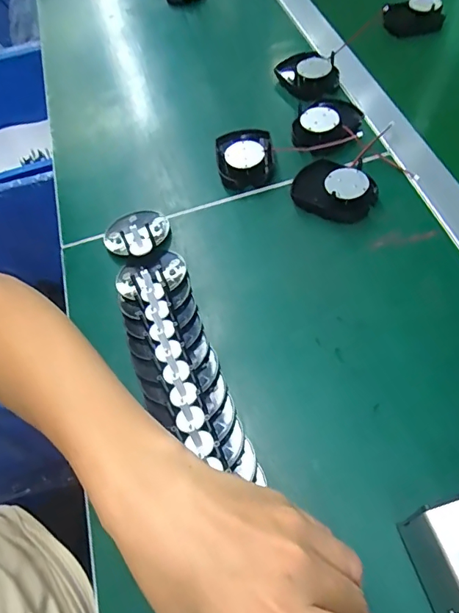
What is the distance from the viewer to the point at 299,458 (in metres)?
0.316

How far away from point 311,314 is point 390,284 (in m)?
0.073

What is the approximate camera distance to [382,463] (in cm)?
30.6

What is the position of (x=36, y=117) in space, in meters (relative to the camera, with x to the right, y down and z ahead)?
(-0.464, -0.454, 1.118)

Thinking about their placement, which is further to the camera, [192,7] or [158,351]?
[192,7]

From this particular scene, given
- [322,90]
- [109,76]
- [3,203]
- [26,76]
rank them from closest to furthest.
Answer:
[322,90] < [109,76] < [3,203] < [26,76]

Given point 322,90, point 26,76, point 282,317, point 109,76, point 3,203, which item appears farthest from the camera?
point 26,76

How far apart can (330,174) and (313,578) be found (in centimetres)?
34.0

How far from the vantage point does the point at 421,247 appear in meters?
0.400

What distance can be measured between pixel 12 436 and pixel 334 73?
62.9 cm

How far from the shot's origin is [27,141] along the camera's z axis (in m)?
1.162

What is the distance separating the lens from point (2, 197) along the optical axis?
78.9 centimetres

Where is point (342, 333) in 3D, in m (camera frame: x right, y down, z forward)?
(0.094, 0.022, 0.371)

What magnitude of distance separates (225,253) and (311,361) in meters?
0.136

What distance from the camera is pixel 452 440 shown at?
0.305 metres

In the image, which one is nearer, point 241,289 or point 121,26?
point 241,289

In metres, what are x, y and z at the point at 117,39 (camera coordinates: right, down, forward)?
(-0.159, -0.382, 0.668)

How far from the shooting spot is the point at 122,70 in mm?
628

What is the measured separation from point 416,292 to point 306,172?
0.160m

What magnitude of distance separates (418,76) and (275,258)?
3.203ft

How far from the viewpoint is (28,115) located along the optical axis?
110.6 cm

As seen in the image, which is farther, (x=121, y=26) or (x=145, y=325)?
(x=121, y=26)

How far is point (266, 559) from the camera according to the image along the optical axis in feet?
0.645
